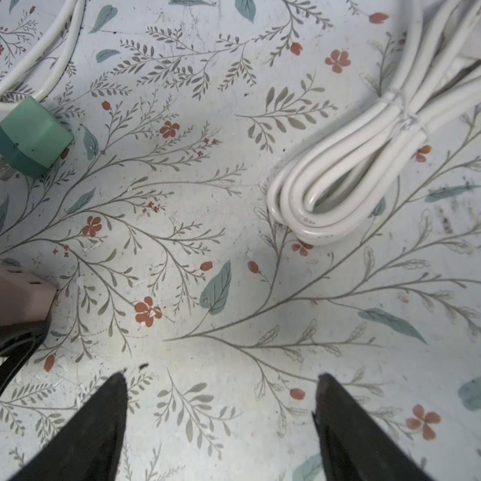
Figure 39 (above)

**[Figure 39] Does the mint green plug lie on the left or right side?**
Left.

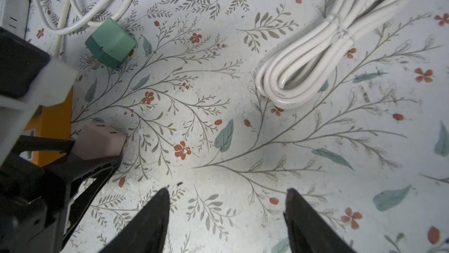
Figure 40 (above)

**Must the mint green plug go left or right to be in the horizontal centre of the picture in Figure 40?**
Right.

